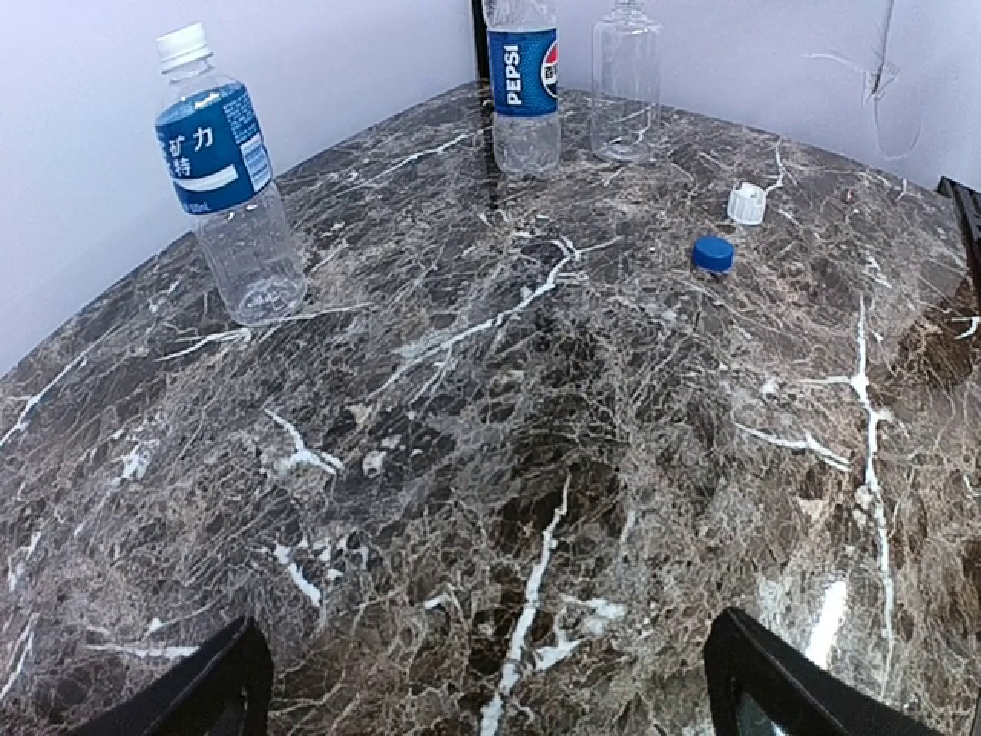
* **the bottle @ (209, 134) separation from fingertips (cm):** 29
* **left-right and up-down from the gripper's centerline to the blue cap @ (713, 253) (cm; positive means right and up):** (17, 2)
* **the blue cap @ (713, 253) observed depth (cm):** 35
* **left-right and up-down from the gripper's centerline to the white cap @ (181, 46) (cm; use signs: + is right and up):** (-17, 16)
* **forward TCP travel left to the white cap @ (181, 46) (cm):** 22
